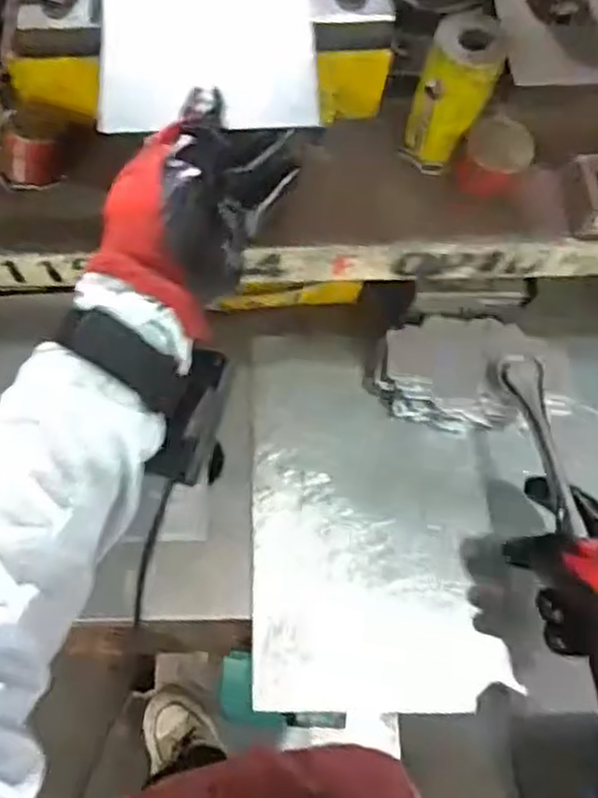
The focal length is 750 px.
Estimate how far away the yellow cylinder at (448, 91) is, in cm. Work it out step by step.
Edges: (485, 14), (421, 171)
Actual size ≈ 10.3 cm
Size in the image = sqrt((485 - 421)^2 + (171 - 14)^2) = 170 px
Depth = focal length * actual size / size in the image = 750 * 10.3 / 170 = 45.4 cm
